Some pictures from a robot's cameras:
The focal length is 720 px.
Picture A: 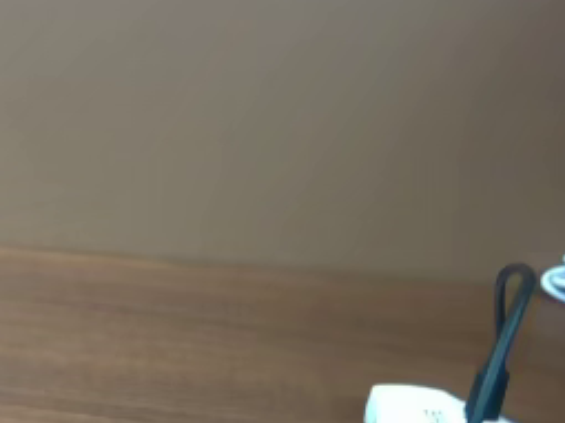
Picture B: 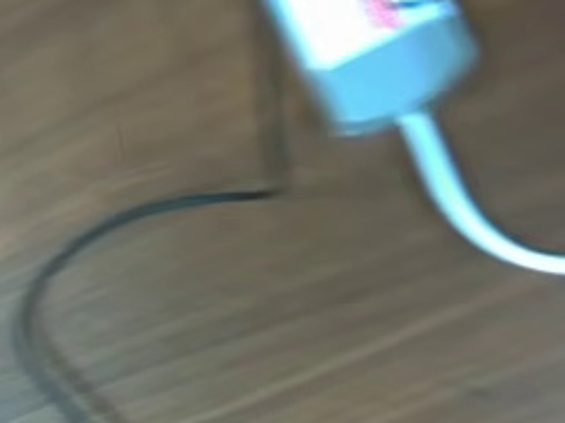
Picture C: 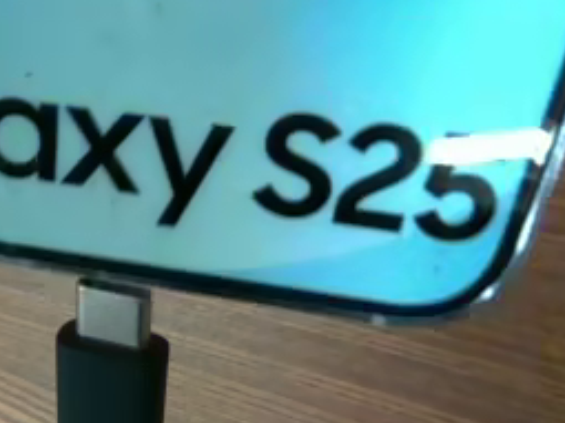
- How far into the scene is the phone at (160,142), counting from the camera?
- Maybe 0.062 m.
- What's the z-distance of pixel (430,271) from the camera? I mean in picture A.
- 0.669 m or so.
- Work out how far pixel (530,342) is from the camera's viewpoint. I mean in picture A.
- Approximately 0.582 m.
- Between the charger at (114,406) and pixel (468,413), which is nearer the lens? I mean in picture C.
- Closer: the charger at (114,406)
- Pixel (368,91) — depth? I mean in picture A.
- Roughly 0.606 m from the viewpoint.
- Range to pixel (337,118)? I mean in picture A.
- Approximately 0.609 m.
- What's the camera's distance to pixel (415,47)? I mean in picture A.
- Its depth is about 0.597 m.
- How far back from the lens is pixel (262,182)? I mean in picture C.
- The depth is 0.061 m.
